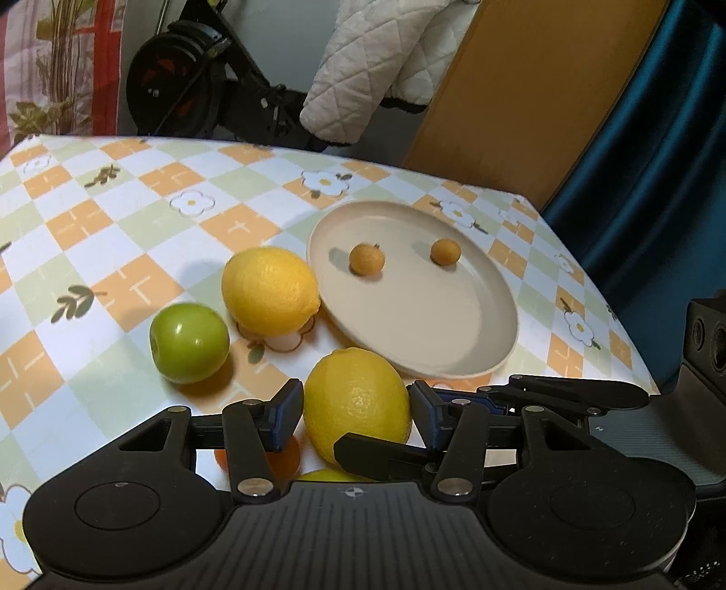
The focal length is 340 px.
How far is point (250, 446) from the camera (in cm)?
7.6
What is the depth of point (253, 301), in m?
0.187
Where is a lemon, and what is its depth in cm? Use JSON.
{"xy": [271, 296], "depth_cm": 18.8}
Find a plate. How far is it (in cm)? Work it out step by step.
Position in the image: (434, 320)
Edge pixels: (313, 229), (511, 349)
Size in pixels = √((511 − 313)² + (349 − 229)²) = 232 px
Physical size ≈ 19.0 cm
Distance from the camera = focal length × physical size / size in pixels = 340 × 19.0 / 232 = 27.8 cm
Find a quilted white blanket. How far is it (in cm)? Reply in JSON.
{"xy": [386, 48], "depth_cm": 56.0}
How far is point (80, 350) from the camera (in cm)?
16.5
